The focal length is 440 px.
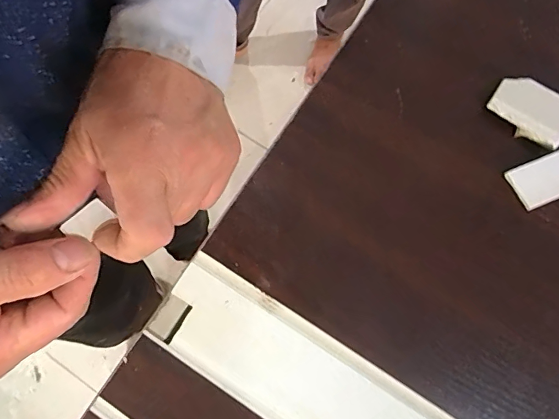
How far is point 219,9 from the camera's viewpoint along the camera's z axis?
260 mm

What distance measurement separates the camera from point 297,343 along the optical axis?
0.26 m

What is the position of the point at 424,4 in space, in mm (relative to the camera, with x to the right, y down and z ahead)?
(104, -147, 318)

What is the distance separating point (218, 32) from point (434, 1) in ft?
0.55

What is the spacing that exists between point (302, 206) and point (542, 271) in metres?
0.15

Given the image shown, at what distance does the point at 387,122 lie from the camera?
0.30 m

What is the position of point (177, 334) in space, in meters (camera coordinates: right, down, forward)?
(-0.060, 0.074, 0.263)

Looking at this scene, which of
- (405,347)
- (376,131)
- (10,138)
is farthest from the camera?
(376,131)

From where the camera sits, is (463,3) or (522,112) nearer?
(522,112)

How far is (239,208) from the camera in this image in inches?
11.11

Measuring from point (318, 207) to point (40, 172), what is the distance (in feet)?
0.55

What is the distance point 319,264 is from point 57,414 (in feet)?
3.81

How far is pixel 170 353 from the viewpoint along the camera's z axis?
0.855 feet

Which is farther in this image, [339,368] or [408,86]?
[408,86]

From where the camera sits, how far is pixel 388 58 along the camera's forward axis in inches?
12.13

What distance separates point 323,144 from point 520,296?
15.4cm

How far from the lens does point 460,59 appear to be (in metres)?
0.31

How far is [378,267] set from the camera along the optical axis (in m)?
0.28

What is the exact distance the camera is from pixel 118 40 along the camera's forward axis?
23.4 cm

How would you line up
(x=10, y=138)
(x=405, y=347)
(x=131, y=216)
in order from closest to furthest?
(x=131, y=216) < (x=10, y=138) < (x=405, y=347)

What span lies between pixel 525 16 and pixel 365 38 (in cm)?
11.9

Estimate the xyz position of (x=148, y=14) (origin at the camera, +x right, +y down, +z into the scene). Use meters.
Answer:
(-0.070, -0.104, 0.237)

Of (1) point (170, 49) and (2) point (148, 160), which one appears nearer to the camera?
(2) point (148, 160)
